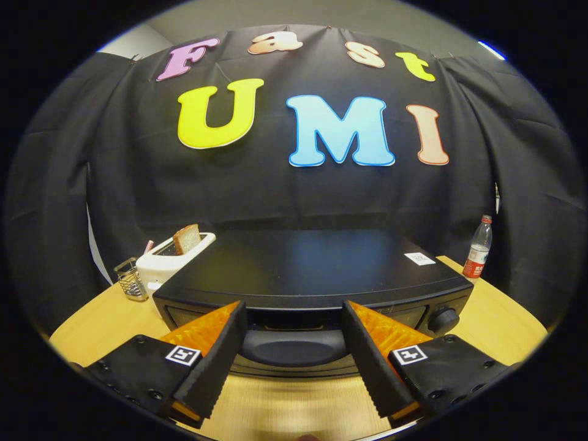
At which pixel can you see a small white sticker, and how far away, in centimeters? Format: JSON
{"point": [419, 258], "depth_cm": 20.6}
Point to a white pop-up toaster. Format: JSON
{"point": [165, 263]}
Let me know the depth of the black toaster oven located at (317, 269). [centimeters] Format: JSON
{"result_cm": 19.9}
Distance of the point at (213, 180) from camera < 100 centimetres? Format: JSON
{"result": true}
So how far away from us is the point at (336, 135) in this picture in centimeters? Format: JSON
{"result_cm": 54.9}
